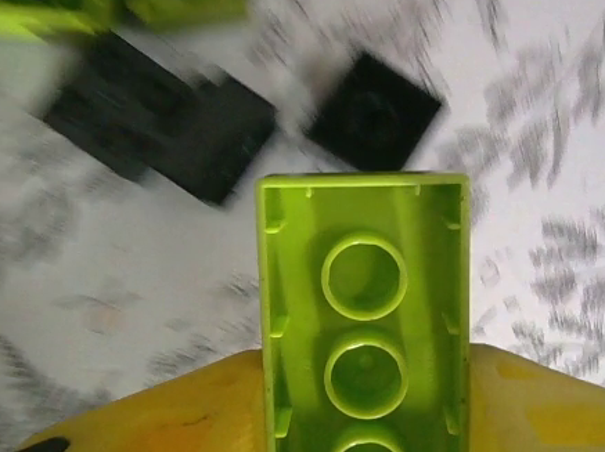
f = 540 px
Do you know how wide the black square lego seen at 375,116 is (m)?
0.028
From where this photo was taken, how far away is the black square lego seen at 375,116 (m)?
0.155
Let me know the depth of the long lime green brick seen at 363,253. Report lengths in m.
0.089
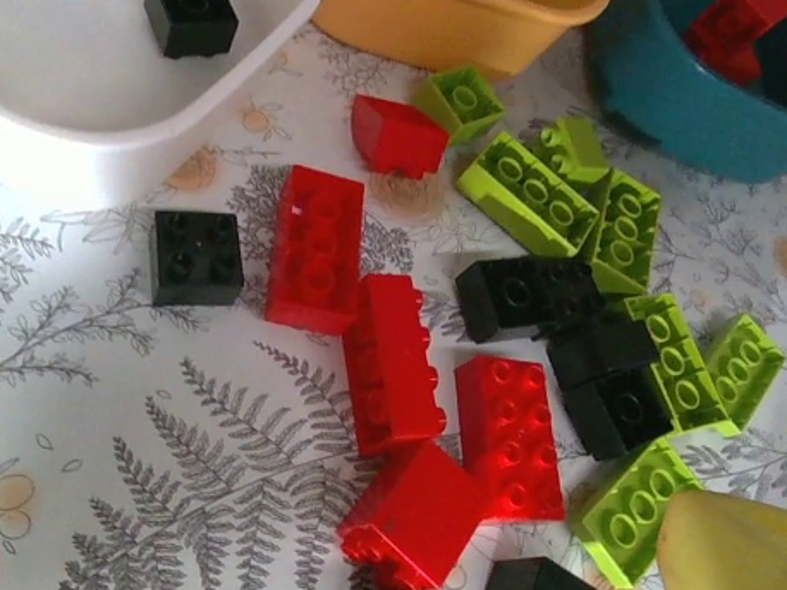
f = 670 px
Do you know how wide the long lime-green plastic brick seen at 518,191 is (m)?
0.036
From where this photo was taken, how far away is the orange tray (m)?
0.308
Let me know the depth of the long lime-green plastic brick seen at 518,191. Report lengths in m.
0.317
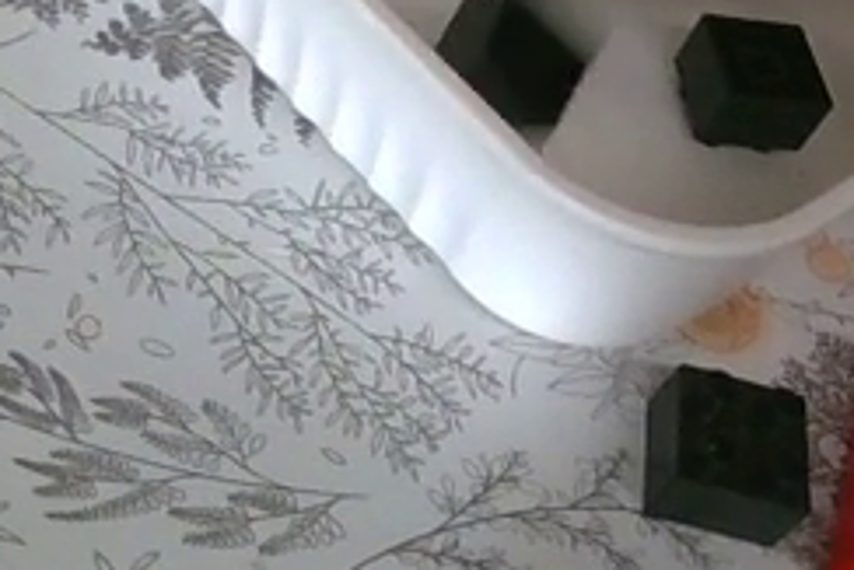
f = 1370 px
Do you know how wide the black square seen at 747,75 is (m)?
0.038
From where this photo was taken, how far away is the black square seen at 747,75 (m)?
0.370
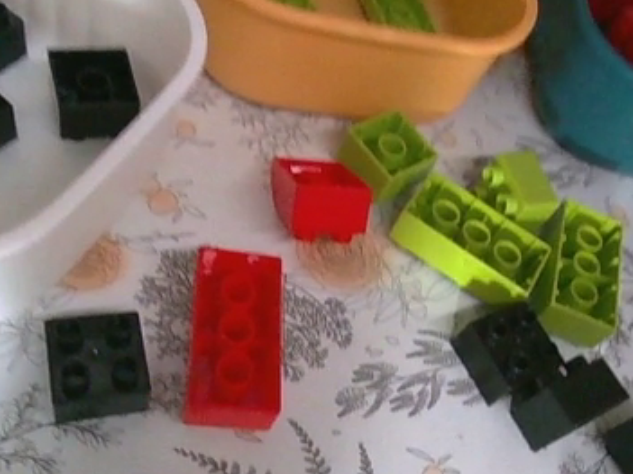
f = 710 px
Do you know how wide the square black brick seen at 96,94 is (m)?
0.032
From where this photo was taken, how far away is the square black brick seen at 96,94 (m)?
0.278
